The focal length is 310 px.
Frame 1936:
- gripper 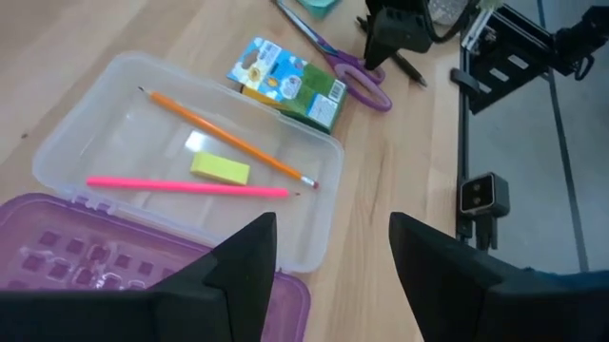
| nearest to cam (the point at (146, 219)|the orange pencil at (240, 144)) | the point at (146, 219) |
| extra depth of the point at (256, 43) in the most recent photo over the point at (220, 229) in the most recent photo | 6.7cm |
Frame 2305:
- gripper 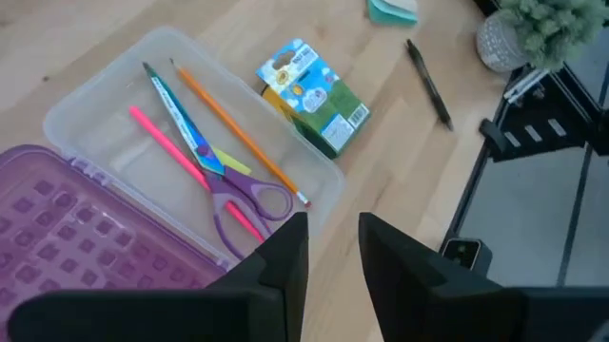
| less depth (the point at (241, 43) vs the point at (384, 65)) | the point at (241, 43) |
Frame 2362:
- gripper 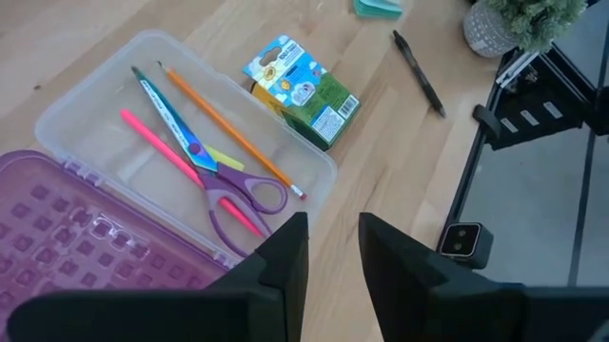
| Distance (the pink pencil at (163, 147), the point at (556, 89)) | 68.4cm |
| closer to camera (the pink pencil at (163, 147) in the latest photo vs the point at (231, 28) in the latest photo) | the pink pencil at (163, 147) in the latest photo |
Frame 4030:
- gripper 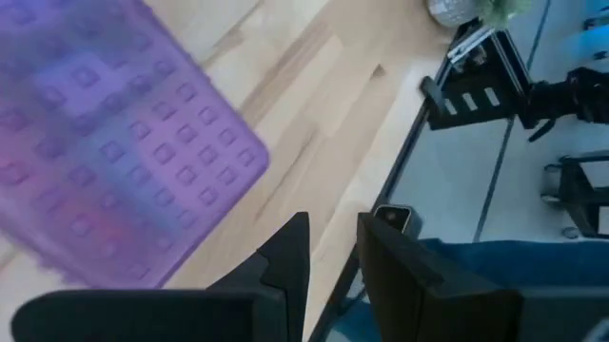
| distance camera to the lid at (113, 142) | 15.4cm |
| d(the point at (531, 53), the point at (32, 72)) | 379.2cm |
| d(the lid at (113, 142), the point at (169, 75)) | 4.8cm |
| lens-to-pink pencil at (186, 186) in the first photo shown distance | 25.8cm |
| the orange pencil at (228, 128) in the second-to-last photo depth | 29.5cm |
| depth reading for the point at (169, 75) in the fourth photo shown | 17.2cm |
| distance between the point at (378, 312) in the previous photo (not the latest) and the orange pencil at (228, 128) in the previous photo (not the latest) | 24.2cm |
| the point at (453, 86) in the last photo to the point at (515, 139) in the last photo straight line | 232.6cm |
